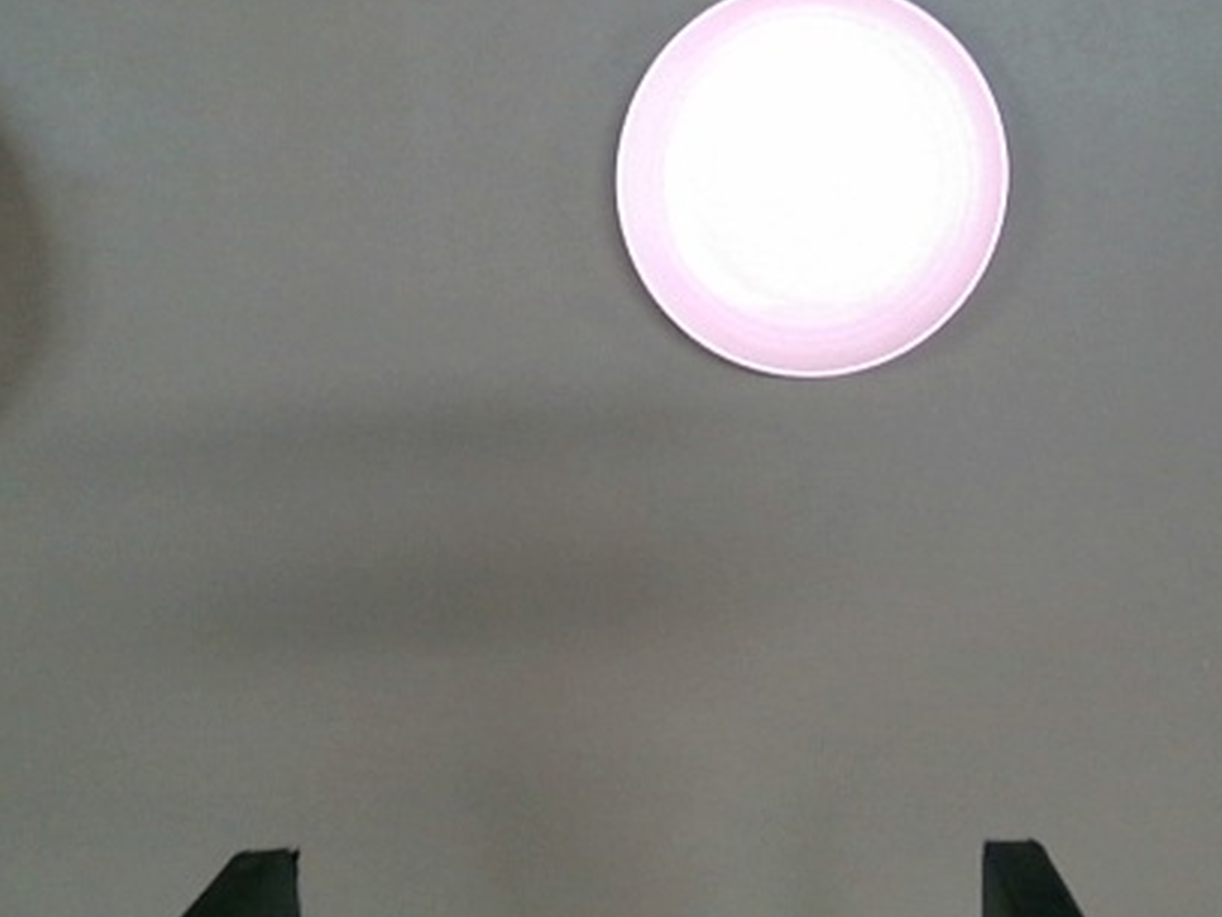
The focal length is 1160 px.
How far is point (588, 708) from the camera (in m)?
0.67
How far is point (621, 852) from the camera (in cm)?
68.7
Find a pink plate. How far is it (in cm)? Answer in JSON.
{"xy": [810, 175], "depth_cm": 59.7}
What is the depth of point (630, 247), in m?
0.59
